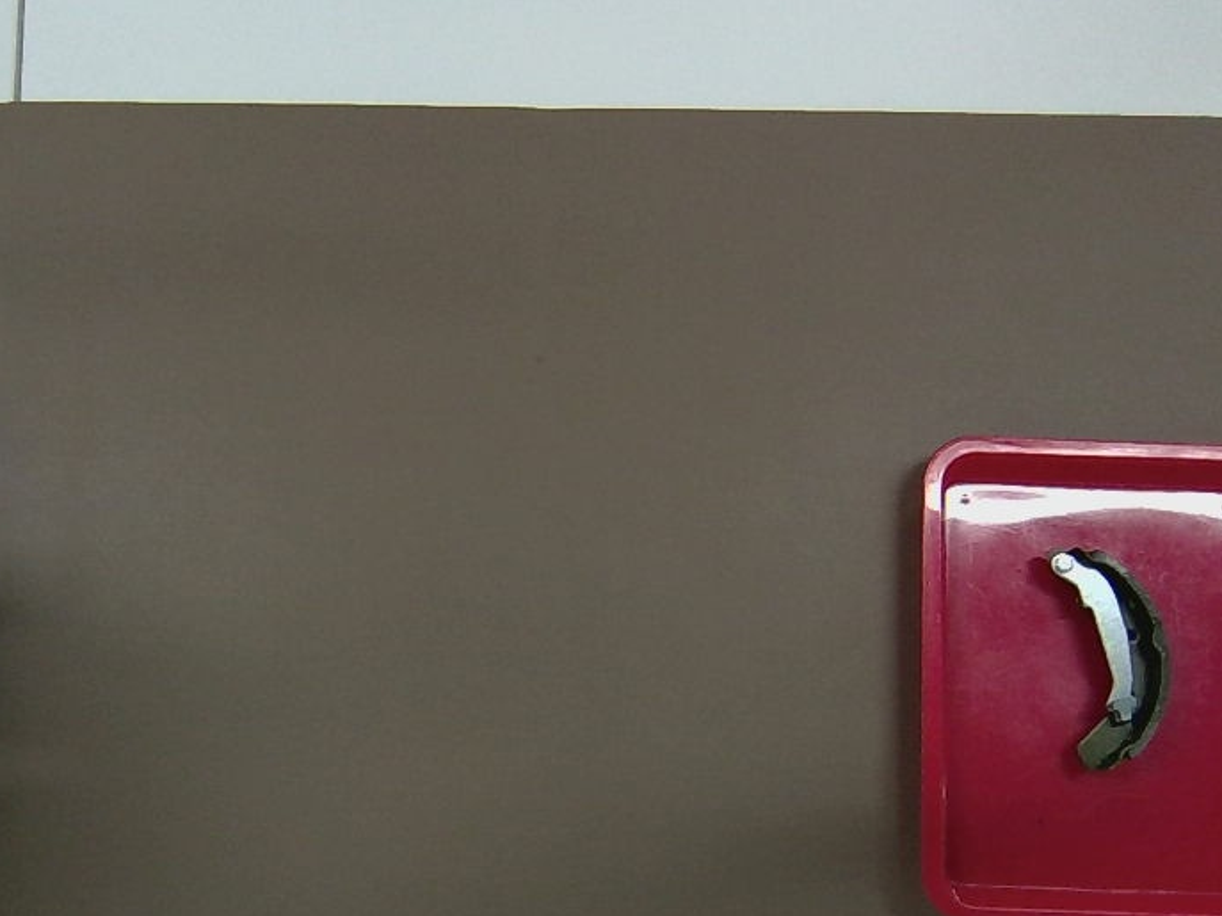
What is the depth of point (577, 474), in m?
0.872
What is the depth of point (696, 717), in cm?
85.1
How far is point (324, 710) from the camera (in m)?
0.852
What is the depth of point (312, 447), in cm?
87.5
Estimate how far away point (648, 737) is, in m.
0.850
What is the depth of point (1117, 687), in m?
0.835
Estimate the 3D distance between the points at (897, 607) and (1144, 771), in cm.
20.2
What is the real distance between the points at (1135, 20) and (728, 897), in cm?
71.8
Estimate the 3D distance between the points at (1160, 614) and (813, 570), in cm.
23.8
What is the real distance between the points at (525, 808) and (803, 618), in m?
0.235
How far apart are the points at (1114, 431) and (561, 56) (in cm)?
49.1
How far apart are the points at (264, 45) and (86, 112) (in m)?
0.141
